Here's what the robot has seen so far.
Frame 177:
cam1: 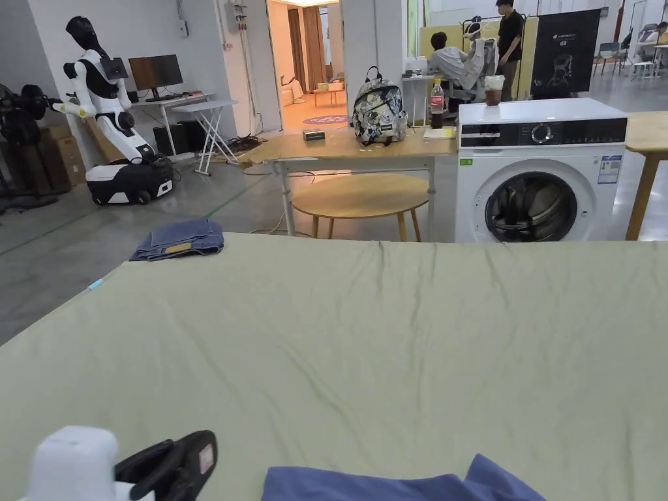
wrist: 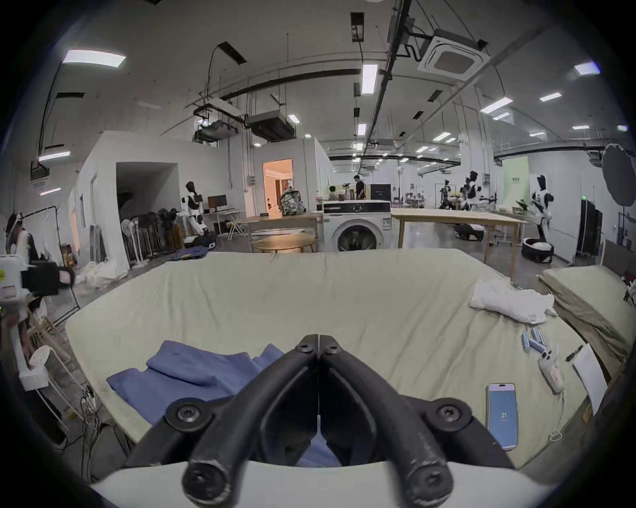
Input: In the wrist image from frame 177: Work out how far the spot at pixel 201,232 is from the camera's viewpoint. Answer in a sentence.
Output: In camera coordinates, the spot at pixel 201,232 has a depth of 3.56 metres.
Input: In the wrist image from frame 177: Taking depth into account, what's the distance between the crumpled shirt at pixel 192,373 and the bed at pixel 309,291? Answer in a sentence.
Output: Taking depth into account, the crumpled shirt at pixel 192,373 and the bed at pixel 309,291 are 0.47 metres apart.
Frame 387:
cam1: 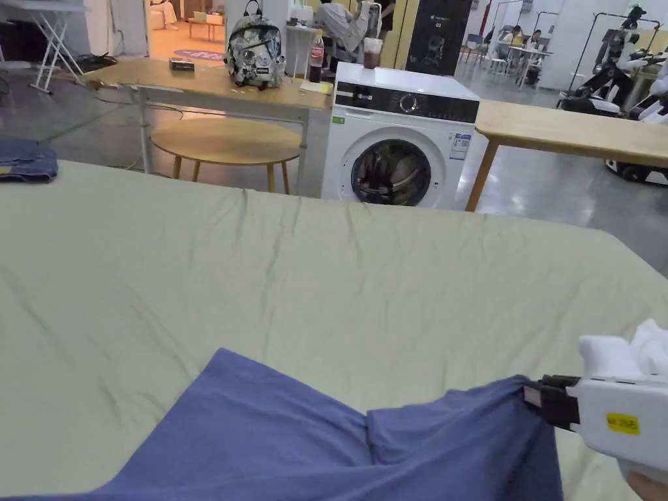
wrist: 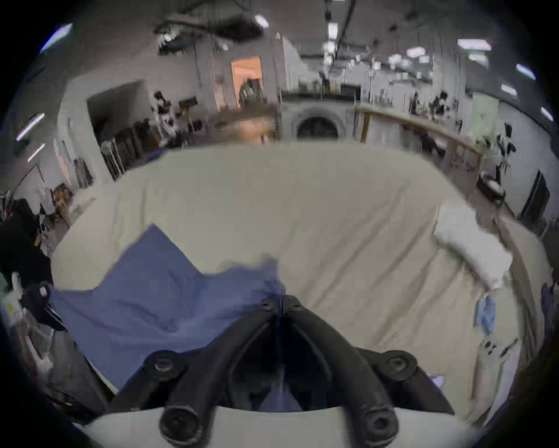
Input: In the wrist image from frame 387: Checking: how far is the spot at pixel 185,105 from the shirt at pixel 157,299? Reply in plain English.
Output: Straight-line distance, the spot at pixel 185,105 to the shirt at pixel 157,299: 5.88 metres.
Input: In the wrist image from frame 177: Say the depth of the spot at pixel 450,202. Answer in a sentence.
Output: The estimated depth of the spot at pixel 450,202 from the camera is 5.28 metres.
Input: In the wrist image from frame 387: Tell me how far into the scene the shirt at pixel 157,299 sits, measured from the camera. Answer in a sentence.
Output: The depth at the shirt at pixel 157,299 is 0.25 metres.
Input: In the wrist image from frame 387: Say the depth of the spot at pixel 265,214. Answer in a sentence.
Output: The depth at the spot at pixel 265,214 is 0.41 metres.
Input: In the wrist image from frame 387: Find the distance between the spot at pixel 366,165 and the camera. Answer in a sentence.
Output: The spot at pixel 366,165 appears at a camera distance of 0.57 metres.
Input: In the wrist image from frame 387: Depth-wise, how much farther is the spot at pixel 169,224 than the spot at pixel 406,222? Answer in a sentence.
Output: From the camera, the spot at pixel 169,224 is more distant than the spot at pixel 406,222 by 0.07 metres.
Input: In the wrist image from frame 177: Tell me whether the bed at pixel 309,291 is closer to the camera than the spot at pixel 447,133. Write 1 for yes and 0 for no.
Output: 1
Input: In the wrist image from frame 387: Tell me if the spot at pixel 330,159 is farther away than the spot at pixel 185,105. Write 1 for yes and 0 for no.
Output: 0
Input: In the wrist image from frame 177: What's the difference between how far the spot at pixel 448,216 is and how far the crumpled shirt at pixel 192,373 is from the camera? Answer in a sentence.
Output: How much farther the spot at pixel 448,216 is than the crumpled shirt at pixel 192,373 from the camera: 1.10 metres.
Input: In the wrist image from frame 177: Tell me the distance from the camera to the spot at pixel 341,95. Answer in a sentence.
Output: The estimated depth of the spot at pixel 341,95 from the camera is 5.79 metres.
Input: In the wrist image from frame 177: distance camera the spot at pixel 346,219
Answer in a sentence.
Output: The range from the camera to the spot at pixel 346,219 is 1.58 metres.
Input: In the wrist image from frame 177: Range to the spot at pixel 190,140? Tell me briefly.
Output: The depth of the spot at pixel 190,140 is 4.52 metres.
